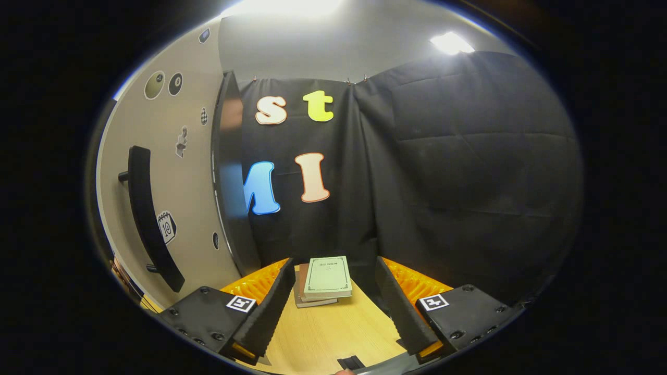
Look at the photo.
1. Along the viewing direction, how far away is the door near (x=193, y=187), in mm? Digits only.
224
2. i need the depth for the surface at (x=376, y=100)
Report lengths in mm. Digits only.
879
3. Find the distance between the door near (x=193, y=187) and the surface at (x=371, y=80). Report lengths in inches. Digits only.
48.5
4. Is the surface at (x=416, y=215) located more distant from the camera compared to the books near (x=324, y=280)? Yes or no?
Yes.
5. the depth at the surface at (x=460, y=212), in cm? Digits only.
56.6
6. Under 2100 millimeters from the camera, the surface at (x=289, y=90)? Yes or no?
Yes.
